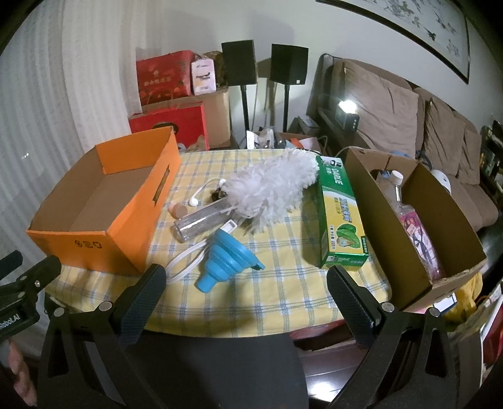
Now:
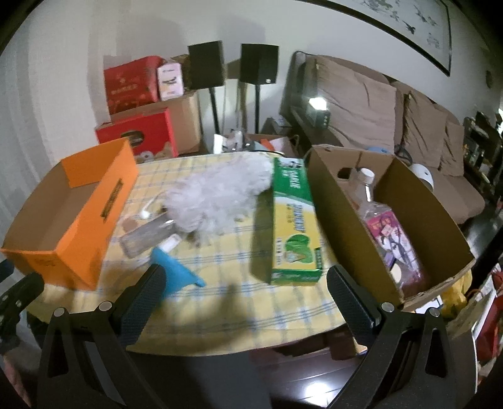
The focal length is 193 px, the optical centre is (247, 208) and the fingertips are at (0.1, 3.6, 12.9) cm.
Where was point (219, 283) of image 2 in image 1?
[275, 267]
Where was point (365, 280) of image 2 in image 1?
[396, 268]
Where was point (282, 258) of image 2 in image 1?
[336, 243]
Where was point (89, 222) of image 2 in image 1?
[143, 205]
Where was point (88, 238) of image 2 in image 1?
[140, 221]
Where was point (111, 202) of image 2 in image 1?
[161, 187]
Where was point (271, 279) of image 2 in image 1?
[324, 263]
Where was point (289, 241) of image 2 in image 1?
[339, 229]
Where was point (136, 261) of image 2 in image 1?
[189, 245]
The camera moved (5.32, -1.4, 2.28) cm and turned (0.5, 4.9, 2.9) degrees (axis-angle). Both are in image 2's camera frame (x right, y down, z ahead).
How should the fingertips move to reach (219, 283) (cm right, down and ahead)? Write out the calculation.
In image 1: (275, 267)
Lens distortion: too large to triangulate
Depth ~ 21.7 cm
Right of the camera ~ -3.3 cm
Down from the camera ~ 9.1 cm
From the fingertips = (right, down, depth) - fingertips = (-3.3, 9.1, 21.7) - (0.1, 3.6, 12.9) = (-3.4, 5.5, 8.8) cm
If I closed now, would that point be between the fingertips? no
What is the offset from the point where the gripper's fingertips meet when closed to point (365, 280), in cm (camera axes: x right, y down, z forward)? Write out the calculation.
In image 1: (396, 268)
Lens distortion: too large to triangulate
Depth ~ 19.2 cm
Right of the camera ~ 14.5 cm
Down from the camera ~ 8.9 cm
From the fingertips = (right, down, depth) - fingertips = (14.5, 8.9, 19.2) - (0.1, 3.6, 12.9) = (14.4, 5.3, 6.3) cm
If I closed now, would that point be between the fingertips? no
